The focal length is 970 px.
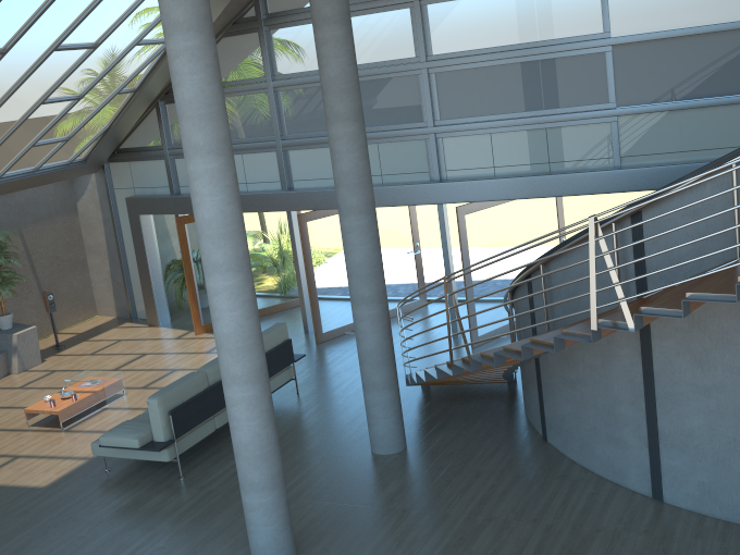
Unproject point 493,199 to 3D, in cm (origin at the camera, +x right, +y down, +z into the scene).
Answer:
(164, -104, 1281)

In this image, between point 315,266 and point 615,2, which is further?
point 315,266

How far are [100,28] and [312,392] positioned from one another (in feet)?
17.2

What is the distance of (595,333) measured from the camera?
6817mm

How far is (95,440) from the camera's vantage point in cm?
1165

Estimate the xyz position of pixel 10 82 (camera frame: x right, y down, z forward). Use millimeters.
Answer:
(-4393, -2387, 11746)

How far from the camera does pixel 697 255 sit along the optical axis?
7.47m

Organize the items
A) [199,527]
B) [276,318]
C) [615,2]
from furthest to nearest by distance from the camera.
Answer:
[276,318]
[615,2]
[199,527]

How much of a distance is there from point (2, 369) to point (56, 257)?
2973mm

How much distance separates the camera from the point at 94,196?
17.4m

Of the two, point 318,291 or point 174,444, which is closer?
point 174,444

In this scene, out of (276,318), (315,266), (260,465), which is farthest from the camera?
(276,318)

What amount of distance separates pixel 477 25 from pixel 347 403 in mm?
5187

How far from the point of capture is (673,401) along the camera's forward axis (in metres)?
7.97

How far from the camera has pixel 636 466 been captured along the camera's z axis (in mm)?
8485

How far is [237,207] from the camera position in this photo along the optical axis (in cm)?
751

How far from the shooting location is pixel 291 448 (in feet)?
34.7

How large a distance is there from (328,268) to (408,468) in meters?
5.27

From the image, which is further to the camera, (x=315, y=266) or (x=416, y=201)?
(x=315, y=266)

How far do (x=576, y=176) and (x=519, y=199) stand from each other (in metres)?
1.46

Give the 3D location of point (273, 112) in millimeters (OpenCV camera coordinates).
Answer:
(-1437, -2461, 14353)

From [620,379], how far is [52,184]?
12.1m

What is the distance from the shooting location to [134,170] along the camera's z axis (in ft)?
54.2
